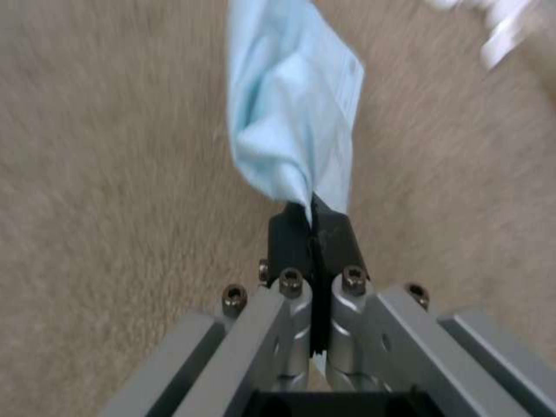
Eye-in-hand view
Q: depth of the light-blue face mask @ 293,116
A: Depth: 4.8 inches.
Q: depth of pixel 355,187
A: Depth: 6.4 inches.
Q: depth of pixel 96,102
A: Depth: 6.5 inches.
